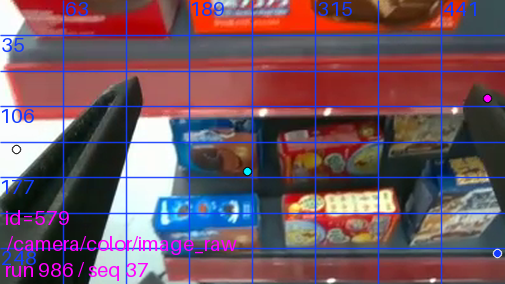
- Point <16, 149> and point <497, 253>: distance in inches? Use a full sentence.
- Going straight from point <16, 149> to point <497, 253> covers 49.5 inches.
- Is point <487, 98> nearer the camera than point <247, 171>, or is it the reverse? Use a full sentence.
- Checking point <487, 98> against point <247, 171>, the one with less depth is point <487, 98>.
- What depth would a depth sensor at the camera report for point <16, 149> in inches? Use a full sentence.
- Looking through the camera, point <16, 149> is about 49.9 inches away.
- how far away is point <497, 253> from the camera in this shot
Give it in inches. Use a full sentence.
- The distance between the lens and point <497, 253> is 21.6 inches.
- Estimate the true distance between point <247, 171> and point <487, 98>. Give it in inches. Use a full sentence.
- As the crow flies, point <247, 171> to point <487, 98> is 20.2 inches.
